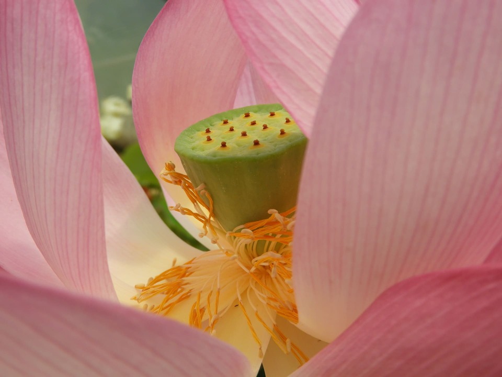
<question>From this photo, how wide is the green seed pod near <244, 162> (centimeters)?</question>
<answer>That'd be about 2.8 centimeters.</answer>
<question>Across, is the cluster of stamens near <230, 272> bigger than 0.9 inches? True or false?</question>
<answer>true</answer>
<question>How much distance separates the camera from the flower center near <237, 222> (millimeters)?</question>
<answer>198 millimeters or so.</answer>
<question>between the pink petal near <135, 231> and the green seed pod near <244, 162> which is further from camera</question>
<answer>Farther: the pink petal</answer>
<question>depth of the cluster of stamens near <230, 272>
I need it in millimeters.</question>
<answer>210 millimeters.</answer>
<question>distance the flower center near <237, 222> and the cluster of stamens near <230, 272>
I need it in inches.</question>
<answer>I'd say 0.7 inches.</answer>
